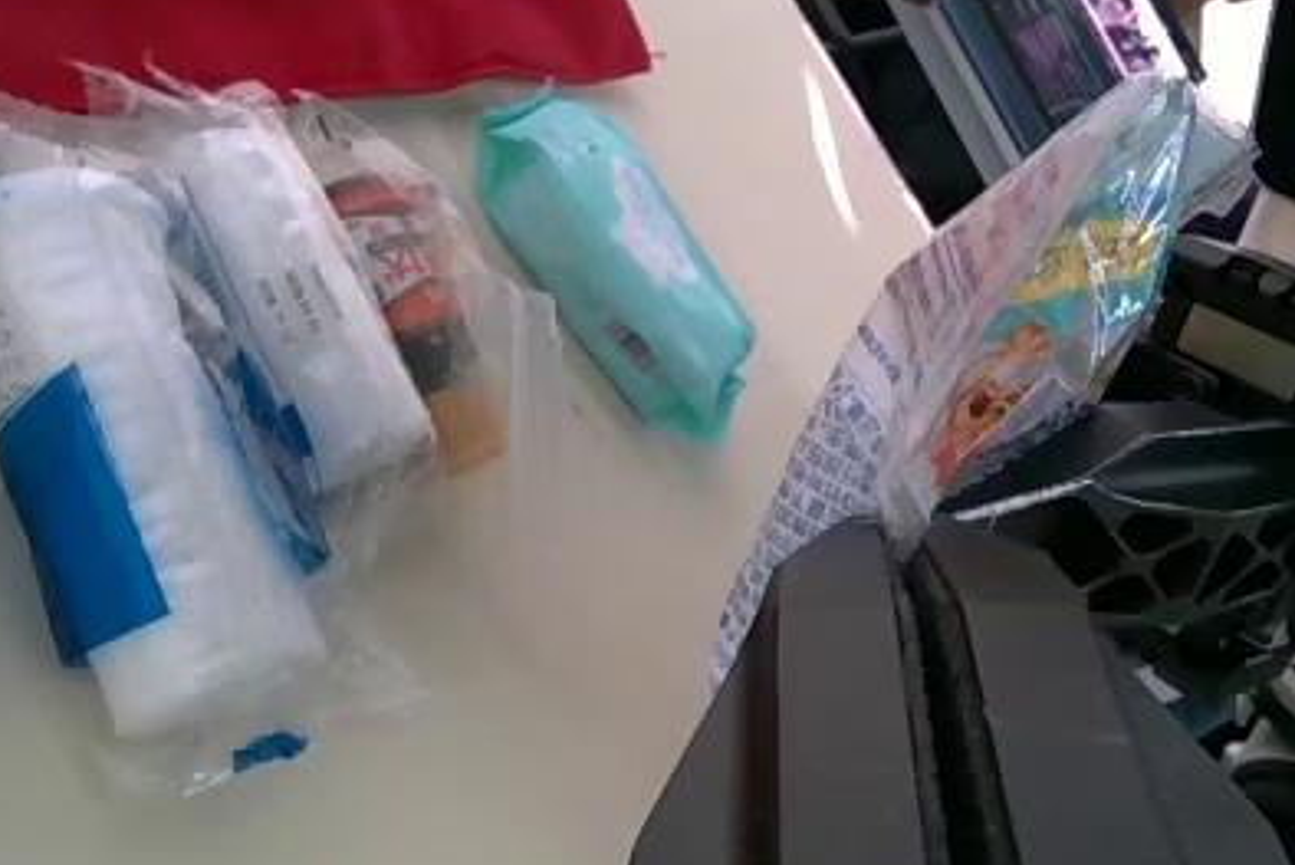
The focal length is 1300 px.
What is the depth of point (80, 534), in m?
0.17
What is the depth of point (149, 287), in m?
0.20
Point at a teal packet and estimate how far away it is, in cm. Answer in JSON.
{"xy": [609, 271], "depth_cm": 34.2}
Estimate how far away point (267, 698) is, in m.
0.19
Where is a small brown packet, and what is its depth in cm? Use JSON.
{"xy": [419, 277], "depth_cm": 26.8}
